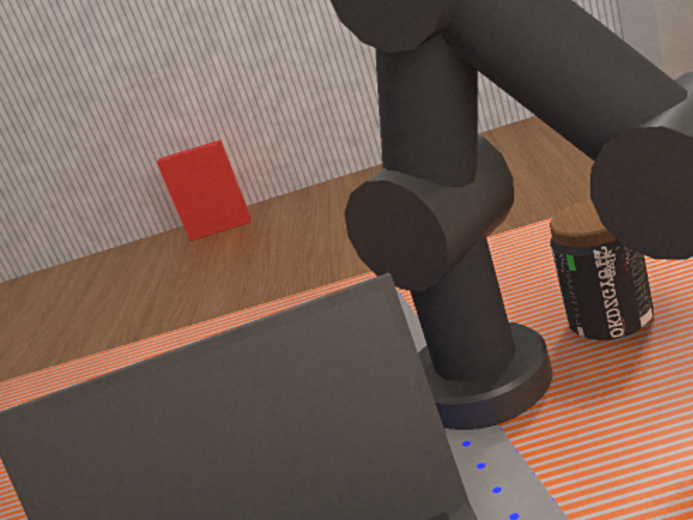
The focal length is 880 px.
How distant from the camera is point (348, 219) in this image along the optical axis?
2.387 feet

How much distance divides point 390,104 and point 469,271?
0.510 ft

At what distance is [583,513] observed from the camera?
625mm

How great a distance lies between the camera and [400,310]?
2.105ft

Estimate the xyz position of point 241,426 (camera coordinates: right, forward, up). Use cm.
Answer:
(-7.6, 64.2, -12.1)

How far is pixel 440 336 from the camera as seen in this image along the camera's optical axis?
75.4 cm

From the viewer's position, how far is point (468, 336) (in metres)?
0.744

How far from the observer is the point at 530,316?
35.58 inches

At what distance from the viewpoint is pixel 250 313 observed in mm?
1130

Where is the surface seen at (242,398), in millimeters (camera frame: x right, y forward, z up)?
(-75, 640, -100)

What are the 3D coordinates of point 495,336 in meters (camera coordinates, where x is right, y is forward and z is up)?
(0.129, 0.754, -0.066)

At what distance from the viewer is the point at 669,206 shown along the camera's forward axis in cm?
58.3

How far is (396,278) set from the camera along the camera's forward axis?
2.386 feet
